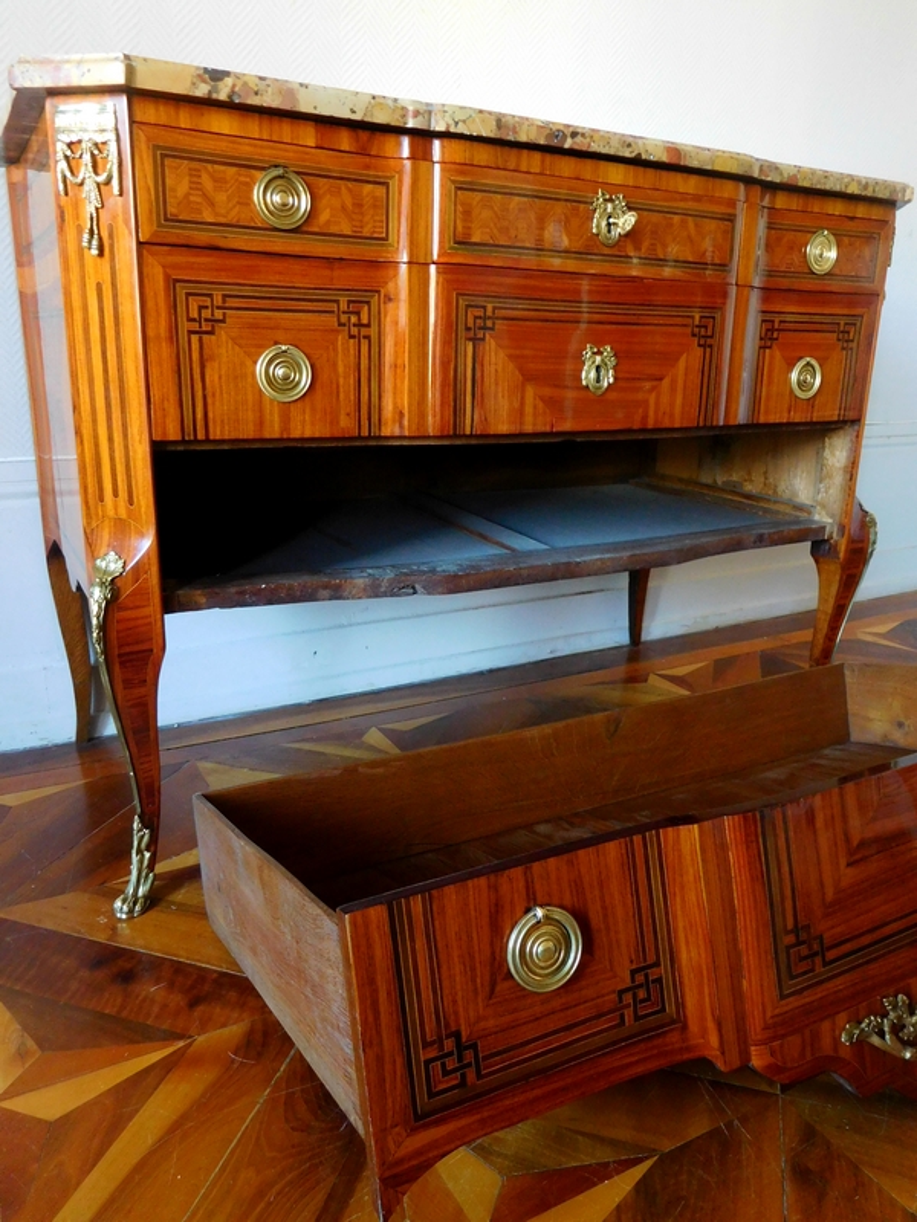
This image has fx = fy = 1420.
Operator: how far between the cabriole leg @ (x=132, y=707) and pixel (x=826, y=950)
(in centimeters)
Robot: Roughly 69.0 cm.
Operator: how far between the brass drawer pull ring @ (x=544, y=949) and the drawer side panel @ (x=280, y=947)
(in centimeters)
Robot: Roughly 22.7 cm.
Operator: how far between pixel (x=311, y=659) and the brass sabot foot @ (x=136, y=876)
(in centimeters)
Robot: Roughly 63.5 cm.
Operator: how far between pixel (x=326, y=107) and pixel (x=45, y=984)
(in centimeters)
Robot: Roughly 86.4 cm.
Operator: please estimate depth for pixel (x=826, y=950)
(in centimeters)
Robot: Roughly 113.8 cm.
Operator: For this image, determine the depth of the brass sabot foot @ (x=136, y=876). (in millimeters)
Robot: Roughly 1452 mm.
